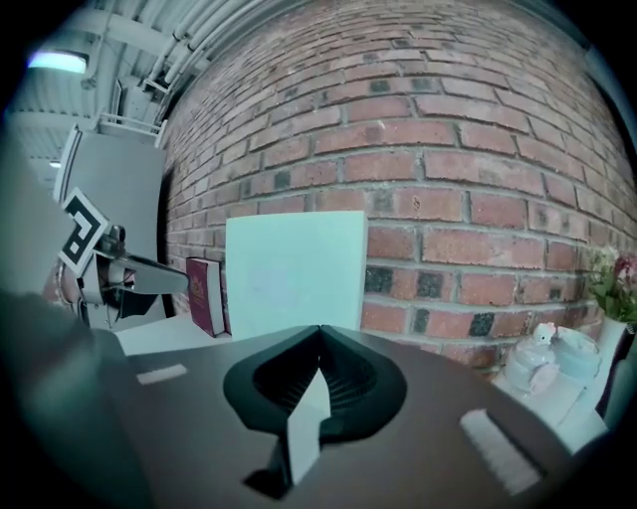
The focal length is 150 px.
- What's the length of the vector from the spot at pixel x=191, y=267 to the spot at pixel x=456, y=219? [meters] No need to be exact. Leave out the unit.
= 0.61
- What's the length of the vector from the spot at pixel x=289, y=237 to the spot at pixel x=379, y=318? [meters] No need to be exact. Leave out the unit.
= 0.18
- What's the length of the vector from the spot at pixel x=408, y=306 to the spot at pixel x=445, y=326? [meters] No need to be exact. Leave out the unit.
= 0.07
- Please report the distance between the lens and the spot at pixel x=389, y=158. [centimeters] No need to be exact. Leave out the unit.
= 19
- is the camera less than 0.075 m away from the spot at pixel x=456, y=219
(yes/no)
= no
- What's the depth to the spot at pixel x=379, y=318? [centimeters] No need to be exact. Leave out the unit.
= 21
